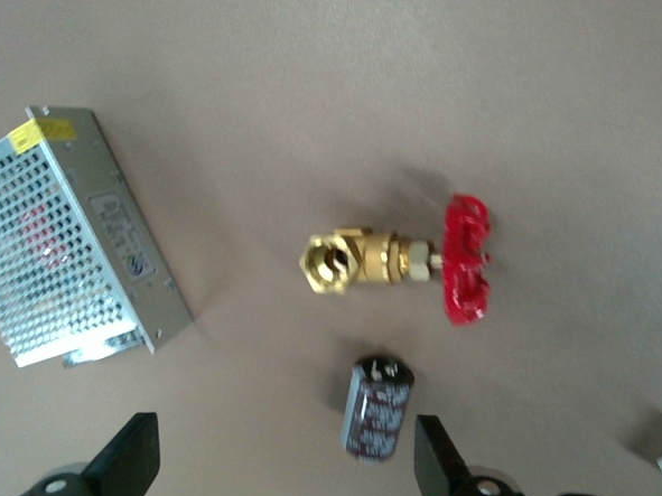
Suppose the red handwheel got nudged directly toward the perforated metal power supply. Would it move to the left or right in the image? left
If this photo were mirrored horizontally, which would appear on the left, the red handwheel or the perforated metal power supply? the red handwheel
